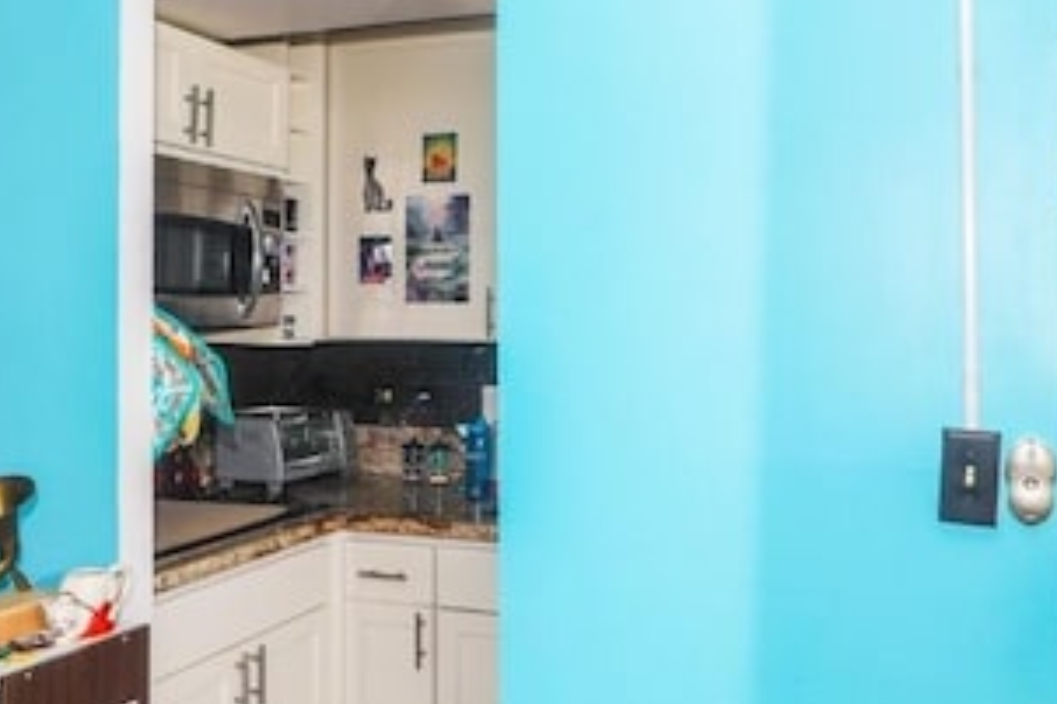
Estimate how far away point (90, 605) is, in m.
1.788
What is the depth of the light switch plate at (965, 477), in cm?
147.1
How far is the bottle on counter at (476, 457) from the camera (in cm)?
298.2
